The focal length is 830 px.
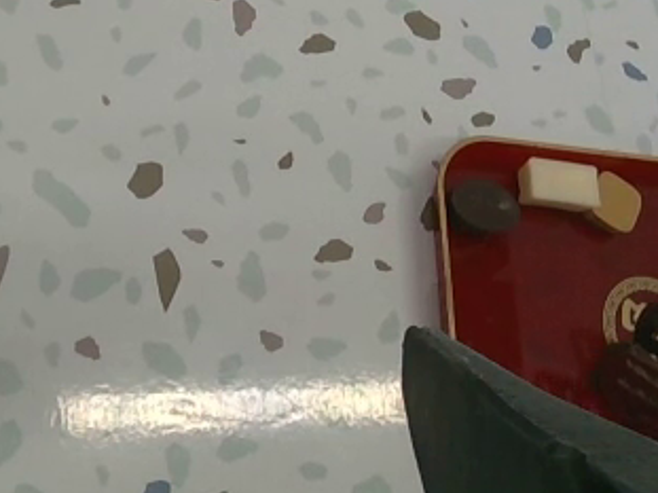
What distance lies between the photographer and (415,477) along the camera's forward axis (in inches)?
14.37

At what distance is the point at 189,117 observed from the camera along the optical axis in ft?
1.234

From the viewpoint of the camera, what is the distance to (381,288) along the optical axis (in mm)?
385

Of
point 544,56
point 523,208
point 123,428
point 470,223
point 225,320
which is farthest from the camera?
point 544,56

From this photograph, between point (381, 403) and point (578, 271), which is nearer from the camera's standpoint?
point (381, 403)

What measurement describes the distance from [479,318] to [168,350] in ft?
0.479

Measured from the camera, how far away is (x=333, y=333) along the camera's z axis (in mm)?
370

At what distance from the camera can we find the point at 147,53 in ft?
1.239

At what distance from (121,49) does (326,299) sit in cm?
15.0

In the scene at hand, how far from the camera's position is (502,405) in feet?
0.354

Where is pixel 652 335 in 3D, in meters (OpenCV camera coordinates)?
(0.150, 0.041, 0.416)

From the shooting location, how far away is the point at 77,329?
1.085ft

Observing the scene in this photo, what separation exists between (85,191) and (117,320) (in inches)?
2.30

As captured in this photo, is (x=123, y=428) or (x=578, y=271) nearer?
(x=123, y=428)

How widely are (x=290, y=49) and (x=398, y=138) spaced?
0.226ft

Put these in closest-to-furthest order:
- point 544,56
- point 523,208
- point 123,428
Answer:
1. point 123,428
2. point 523,208
3. point 544,56

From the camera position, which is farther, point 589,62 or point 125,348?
point 589,62

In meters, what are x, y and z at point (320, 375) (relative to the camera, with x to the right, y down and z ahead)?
(-0.005, 0.055, 0.363)

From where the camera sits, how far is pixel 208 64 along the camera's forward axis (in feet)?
1.271

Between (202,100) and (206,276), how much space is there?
0.085m

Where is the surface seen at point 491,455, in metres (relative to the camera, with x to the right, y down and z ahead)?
(0.020, 0.026, 0.110)

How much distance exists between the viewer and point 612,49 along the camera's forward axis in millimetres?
478

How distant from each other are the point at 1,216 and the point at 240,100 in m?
0.124
